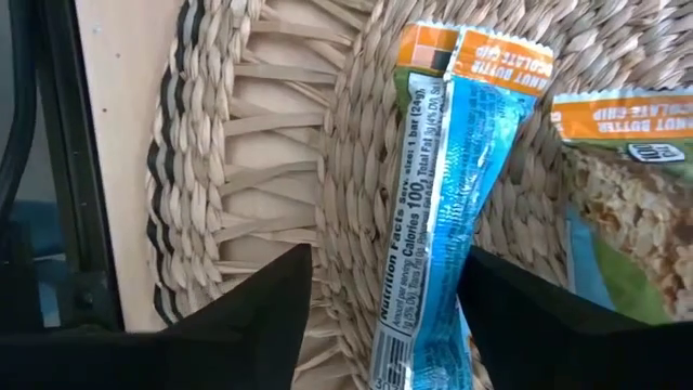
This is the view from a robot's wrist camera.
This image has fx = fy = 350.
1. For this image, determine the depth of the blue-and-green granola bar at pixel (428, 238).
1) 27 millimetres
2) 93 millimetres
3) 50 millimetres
2) 93 millimetres
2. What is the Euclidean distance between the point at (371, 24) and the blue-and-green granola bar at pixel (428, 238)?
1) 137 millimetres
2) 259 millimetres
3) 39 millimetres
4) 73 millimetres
4) 73 millimetres
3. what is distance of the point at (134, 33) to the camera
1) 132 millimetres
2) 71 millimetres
1) 132 millimetres
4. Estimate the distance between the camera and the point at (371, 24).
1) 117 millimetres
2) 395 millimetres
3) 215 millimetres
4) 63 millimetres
1) 117 millimetres
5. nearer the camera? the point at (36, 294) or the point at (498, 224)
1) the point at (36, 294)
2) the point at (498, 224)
2) the point at (498, 224)
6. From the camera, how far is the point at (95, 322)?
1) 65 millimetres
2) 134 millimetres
2) 134 millimetres
